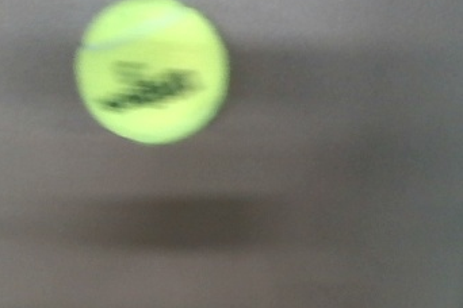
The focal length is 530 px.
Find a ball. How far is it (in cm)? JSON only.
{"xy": [152, 69], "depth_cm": 20.9}
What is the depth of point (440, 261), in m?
0.310
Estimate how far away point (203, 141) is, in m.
0.287
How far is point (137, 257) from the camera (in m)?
0.301
